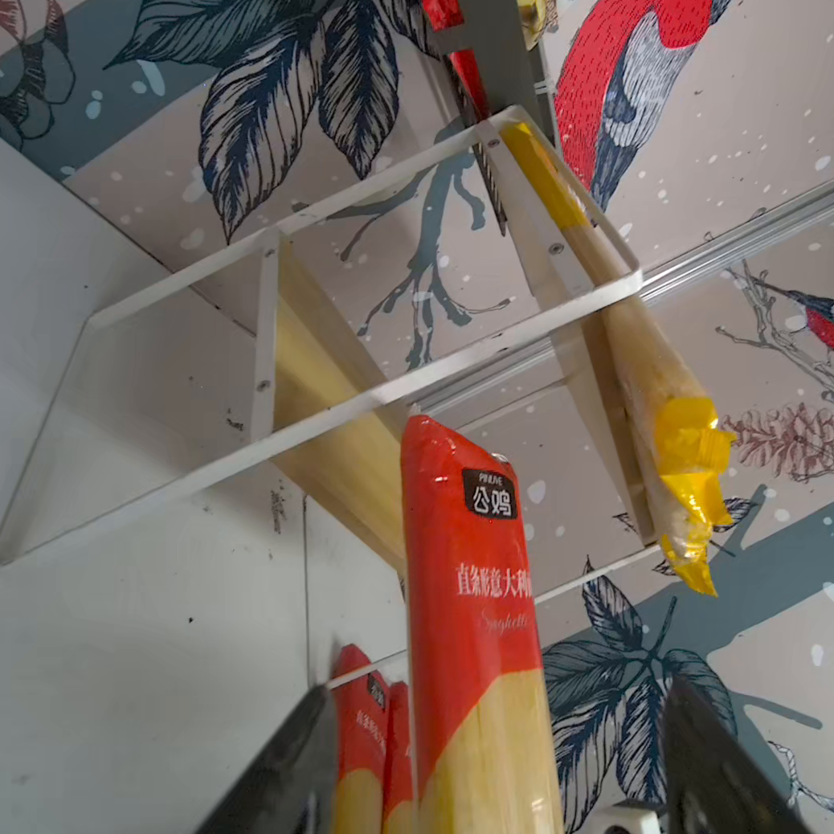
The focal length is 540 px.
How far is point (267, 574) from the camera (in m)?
0.500
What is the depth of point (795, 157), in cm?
83.9
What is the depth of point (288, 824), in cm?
7.3
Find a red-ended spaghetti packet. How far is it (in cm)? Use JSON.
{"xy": [486, 782], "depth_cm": 20.8}
